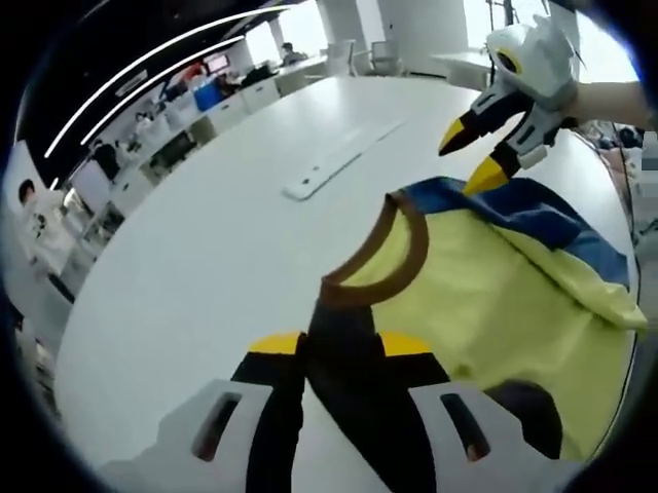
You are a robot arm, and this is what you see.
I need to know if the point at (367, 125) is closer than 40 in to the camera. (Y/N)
Y
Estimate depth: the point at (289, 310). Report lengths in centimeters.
Somewhere near 19.7 cm.
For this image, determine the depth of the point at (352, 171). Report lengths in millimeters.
Approximately 311 mm.
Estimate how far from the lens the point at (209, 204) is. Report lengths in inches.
Around 13.8 in.
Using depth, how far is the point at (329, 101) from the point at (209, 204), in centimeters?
48.2 cm or so.
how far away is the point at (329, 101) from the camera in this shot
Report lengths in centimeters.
It's about 57.9 cm away.
